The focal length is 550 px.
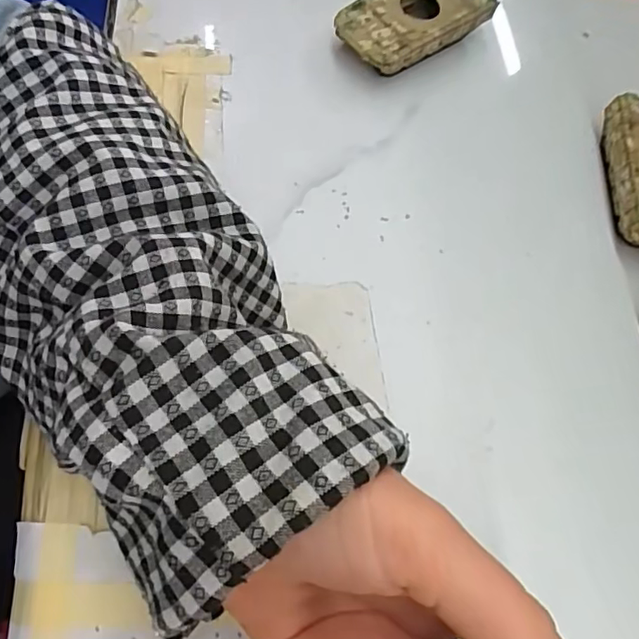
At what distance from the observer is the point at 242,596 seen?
17.3 centimetres

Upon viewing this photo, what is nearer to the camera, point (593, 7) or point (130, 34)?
point (130, 34)

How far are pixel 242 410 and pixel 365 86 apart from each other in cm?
26.3

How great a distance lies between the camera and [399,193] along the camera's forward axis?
0.310m

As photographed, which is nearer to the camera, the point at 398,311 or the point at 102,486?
the point at 102,486

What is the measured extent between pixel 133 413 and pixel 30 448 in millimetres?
117

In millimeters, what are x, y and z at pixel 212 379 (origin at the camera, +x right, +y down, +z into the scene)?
(-32, 16, 150)

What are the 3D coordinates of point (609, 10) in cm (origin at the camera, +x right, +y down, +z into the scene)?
(18.6, -21.1, 40.7)

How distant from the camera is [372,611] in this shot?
181 millimetres

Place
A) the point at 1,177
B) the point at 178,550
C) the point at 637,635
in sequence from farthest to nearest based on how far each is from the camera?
the point at 637,635 > the point at 1,177 > the point at 178,550

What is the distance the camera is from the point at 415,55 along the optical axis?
33.3 cm

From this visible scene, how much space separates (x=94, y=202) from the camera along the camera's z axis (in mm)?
185

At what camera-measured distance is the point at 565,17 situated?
15.36 inches

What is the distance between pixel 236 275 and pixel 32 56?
0.410ft

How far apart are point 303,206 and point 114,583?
0.199 m

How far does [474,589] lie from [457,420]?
138 millimetres

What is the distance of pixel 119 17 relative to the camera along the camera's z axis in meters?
0.320

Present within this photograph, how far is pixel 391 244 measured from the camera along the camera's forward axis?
11.82 inches

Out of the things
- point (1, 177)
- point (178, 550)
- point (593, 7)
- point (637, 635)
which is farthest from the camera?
point (593, 7)

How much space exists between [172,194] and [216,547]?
12.7 centimetres

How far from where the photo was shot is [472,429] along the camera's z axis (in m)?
0.272

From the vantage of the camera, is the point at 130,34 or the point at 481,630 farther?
the point at 130,34

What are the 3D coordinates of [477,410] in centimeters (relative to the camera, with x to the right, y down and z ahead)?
(6.7, 4.1, 27.7)
